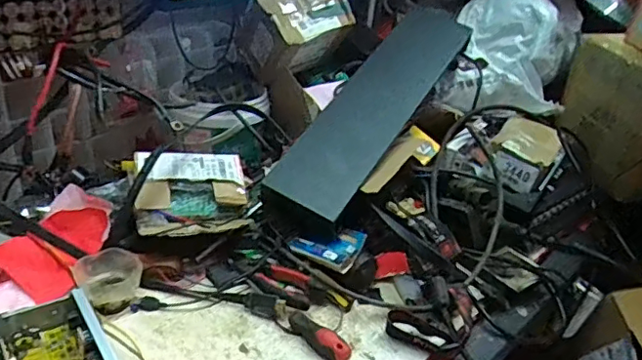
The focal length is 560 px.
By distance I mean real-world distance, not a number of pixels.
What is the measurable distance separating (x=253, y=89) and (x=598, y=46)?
1.695ft

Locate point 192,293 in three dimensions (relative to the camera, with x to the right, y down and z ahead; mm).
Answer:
(-144, 128, 629)

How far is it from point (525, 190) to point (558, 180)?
0.10 meters

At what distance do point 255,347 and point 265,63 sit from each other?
0.42 m

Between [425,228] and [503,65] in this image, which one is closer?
[425,228]

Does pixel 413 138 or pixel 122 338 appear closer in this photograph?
pixel 122 338

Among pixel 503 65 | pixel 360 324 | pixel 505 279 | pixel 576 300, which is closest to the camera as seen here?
pixel 360 324

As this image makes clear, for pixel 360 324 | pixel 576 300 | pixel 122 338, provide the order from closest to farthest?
1. pixel 122 338
2. pixel 360 324
3. pixel 576 300

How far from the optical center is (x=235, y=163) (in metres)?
0.71

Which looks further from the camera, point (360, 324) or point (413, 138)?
point (413, 138)

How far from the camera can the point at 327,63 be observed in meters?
0.88

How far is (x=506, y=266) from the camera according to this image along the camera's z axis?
0.69 metres

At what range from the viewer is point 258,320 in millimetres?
600

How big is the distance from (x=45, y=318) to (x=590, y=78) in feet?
2.57

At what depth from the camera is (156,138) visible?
0.83 meters

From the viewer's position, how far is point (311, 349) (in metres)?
0.57

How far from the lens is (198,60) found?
2.872 ft

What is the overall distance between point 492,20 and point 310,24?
319 mm

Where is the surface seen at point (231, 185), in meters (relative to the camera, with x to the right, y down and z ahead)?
(-0.113, 0.007, 0.703)

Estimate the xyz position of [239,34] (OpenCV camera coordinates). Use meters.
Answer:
(-0.119, -0.214, 0.822)

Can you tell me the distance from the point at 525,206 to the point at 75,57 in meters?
0.60

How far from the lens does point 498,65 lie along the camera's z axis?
869 millimetres

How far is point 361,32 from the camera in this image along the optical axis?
0.93 m
